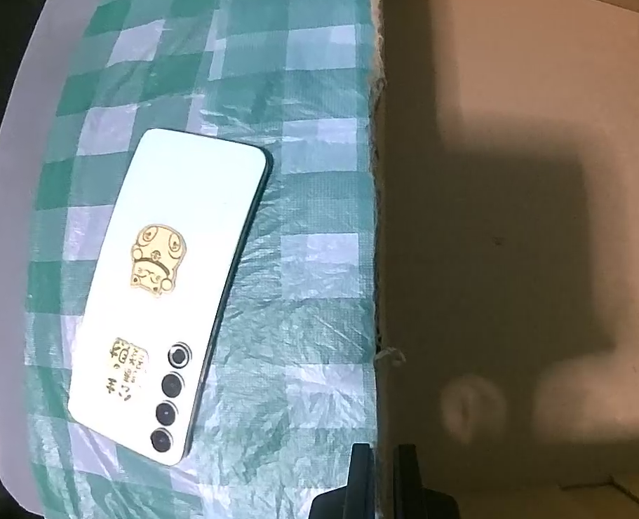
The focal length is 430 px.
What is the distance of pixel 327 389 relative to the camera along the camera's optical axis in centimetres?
18.7

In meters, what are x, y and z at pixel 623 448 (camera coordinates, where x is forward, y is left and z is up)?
(0.164, -0.155, -0.091)

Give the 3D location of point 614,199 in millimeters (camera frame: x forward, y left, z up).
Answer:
(181, -147, 38)

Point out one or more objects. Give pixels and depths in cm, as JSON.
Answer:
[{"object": "desk", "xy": [304, 83], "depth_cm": 20.7}, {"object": "phone", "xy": [171, 300], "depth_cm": 19.6}]

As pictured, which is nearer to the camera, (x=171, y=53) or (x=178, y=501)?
(x=178, y=501)

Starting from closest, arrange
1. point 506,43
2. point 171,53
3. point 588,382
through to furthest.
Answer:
point 588,382 < point 506,43 < point 171,53

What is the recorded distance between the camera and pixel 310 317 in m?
0.192

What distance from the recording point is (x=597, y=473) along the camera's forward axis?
16.4 centimetres

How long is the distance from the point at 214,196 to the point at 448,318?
122mm

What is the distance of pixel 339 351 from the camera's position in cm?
18.8

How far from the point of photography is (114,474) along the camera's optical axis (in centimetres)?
19.3

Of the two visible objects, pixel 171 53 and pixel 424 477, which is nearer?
pixel 424 477

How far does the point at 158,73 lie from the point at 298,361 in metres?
0.177

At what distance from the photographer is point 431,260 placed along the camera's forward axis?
0.614 ft

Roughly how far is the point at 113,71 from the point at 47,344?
16.1 cm

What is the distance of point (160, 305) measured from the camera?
0.196 m

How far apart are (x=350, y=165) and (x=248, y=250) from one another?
2.40 inches

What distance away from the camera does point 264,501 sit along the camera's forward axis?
183 millimetres
